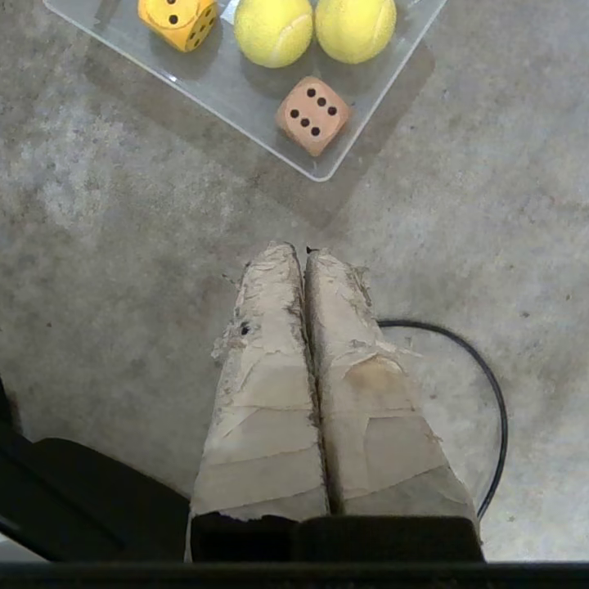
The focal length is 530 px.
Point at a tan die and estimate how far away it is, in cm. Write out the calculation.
Position in the image: (313, 116)
Edge pixels: (291, 138), (333, 90)
Apparent size = √((333 - 291)² + (138 - 90)²) = 64 px
Physical size ≈ 5.0 cm
Depth = focal length × physical size / apparent size = 530 × 5.0 / 64 = 41.4 cm
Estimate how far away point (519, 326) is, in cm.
49.8
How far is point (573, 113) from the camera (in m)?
0.459
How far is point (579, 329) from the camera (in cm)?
49.6
